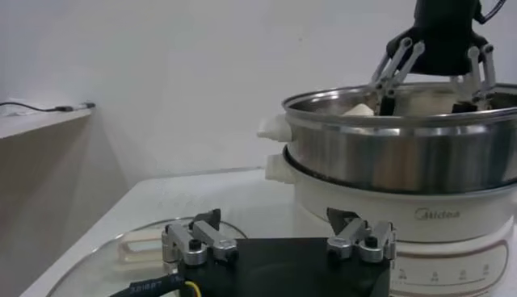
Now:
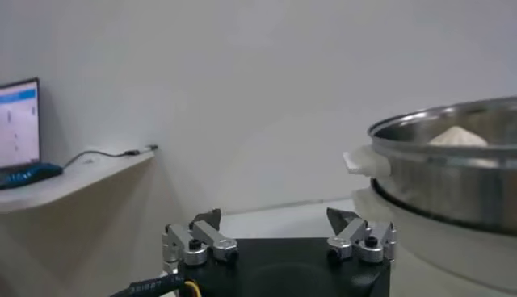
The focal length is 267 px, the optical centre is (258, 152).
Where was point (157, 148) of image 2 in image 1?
[94, 106]
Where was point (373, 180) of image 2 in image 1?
[285, 147]
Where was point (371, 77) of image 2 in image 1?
[308, 54]
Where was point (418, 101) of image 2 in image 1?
[347, 81]
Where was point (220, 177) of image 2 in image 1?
[160, 139]
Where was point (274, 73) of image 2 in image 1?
[217, 39]
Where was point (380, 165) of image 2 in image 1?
[283, 130]
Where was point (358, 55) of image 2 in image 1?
[297, 31]
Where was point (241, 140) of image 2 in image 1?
[182, 104]
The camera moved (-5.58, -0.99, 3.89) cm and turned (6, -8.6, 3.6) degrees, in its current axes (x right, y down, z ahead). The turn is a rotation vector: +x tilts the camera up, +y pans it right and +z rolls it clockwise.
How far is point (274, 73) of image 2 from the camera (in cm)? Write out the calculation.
Same point in image 1: (217, 39)
Lens distortion: small
With the camera's turn undone = (217, 39) rotated by (-6, 8.6, -3.6) degrees = (252, 73)
Disparity in x = 252 - 274 = -22 px
Pixels from centre = 252 - 258 = -6 px
Depth = (focal length * move right - pixels from centre * move ahead) / disparity = (267 * (-5.58) - (-6) * 3.89) / (-22) = (-1489.86 - (-23.34)) / (-22) = -1466.52 / (-22) = 66.7 cm
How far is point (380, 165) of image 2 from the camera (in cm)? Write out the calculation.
Same point in image 1: (283, 130)
Lens distortion: small
With the camera's turn undone = (283, 130) rotated by (-6, 8.6, -3.6) degrees = (324, 155)
Disparity in x = 324 - 380 = -56 px
Pixels from centre = 324 - 258 = 66 px
Depth = (focal length * move right - pixels from centre * move ahead) / disparity = (267 * (-5.58) - 66 * 3.89) / (-56) = (-1489.86 - 256.74) / (-56) = -1746.6 / (-56) = 31.2 cm
